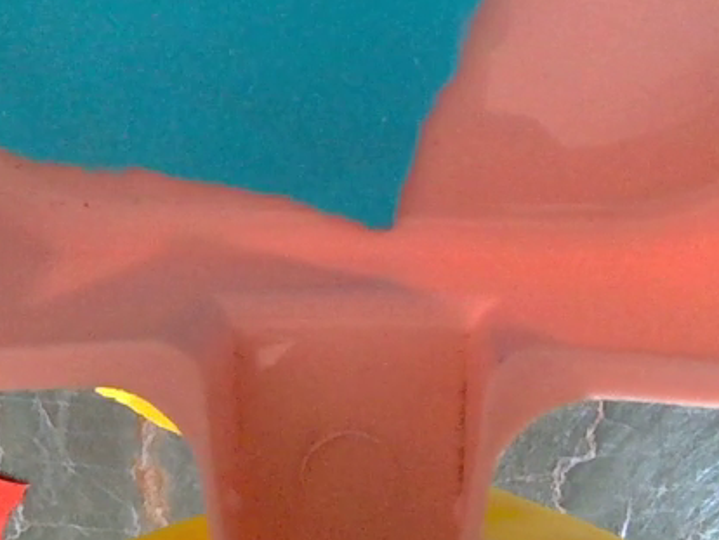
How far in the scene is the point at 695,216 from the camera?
79 mm

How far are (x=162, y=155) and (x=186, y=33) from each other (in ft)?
0.047

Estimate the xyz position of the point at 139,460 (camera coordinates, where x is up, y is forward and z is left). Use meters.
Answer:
(-0.038, 0.134, 0.043)

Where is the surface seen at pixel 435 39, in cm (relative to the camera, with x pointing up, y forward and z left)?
(2.7, 7.9, -0.9)

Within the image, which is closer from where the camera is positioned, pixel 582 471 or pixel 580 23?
pixel 580 23

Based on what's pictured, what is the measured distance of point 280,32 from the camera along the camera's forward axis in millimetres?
78

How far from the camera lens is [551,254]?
7.6 cm

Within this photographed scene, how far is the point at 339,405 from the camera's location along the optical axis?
6.2 cm

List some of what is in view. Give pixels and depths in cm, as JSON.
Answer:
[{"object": "teal scrap", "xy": [226, 4], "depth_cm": 7.7}]

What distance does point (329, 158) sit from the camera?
81 millimetres

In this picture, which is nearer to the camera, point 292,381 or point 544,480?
point 292,381

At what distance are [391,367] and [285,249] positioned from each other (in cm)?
2.0

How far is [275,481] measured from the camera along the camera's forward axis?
64 mm

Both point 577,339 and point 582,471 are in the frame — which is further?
point 582,471

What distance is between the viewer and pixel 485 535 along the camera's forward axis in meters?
0.075

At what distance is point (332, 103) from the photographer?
0.080 meters

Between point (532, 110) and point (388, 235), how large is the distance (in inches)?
0.90
